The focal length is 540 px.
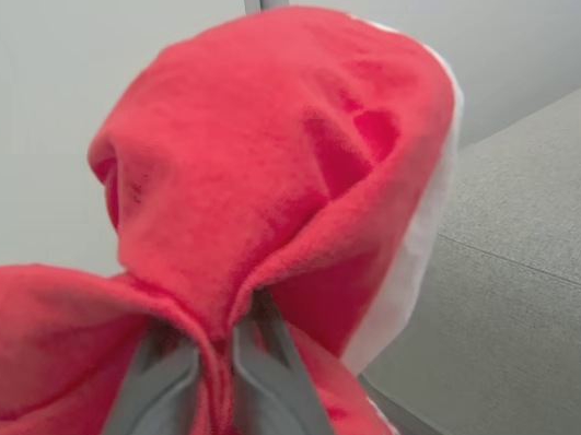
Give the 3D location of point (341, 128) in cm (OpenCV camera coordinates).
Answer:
(1.0, -1.7, 10.3)

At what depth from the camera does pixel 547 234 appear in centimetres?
48.7

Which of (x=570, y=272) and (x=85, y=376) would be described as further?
(x=570, y=272)

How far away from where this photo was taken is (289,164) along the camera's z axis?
98mm

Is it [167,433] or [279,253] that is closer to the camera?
[167,433]

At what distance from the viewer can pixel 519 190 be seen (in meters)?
0.55

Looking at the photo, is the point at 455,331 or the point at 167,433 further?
the point at 455,331

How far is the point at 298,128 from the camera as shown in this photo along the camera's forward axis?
0.10 metres

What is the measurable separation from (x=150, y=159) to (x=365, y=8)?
84.2 cm

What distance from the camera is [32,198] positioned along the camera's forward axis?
1.951ft

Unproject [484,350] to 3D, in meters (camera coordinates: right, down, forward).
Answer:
(0.175, 0.121, 0.498)

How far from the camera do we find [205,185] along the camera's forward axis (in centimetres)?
9.3

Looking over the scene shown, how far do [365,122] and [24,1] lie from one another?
0.55 metres

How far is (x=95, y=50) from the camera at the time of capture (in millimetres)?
600

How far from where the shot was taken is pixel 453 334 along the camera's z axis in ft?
1.72

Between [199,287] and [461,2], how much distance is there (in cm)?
107.1

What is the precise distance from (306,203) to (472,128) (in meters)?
1.16
